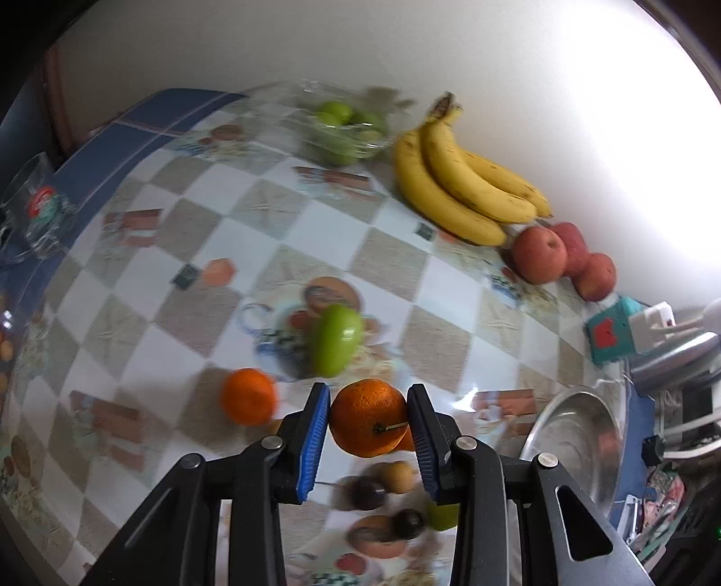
**In this gripper camera view, is the green mango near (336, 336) narrow enough to fit between fingers that open to 2 cm?
(A) No
(B) Yes**
A

**is the green mango closer to the camera than the orange near (369, 405) or farther? choose one please
(A) farther
(B) closer**
A

